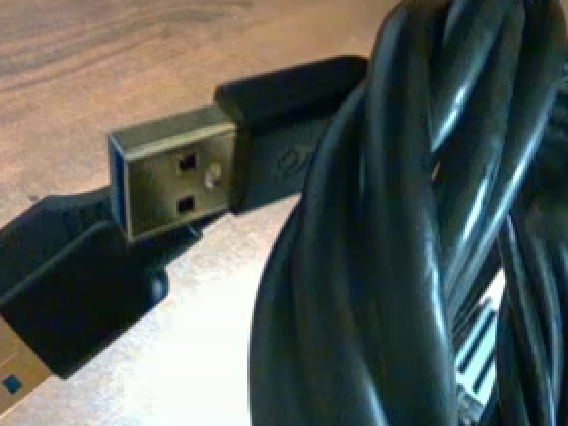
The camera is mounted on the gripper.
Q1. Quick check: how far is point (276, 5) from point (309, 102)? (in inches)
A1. 18.7 inches

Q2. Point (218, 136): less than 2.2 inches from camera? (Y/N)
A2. N

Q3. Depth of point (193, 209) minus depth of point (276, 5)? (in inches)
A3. -17.5 inches

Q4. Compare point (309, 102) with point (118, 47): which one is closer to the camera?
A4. Point (309, 102)

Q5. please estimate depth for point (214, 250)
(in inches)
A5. 17.2 inches

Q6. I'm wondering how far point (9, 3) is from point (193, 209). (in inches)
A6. 13.8 inches

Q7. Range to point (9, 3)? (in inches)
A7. 16.3 inches

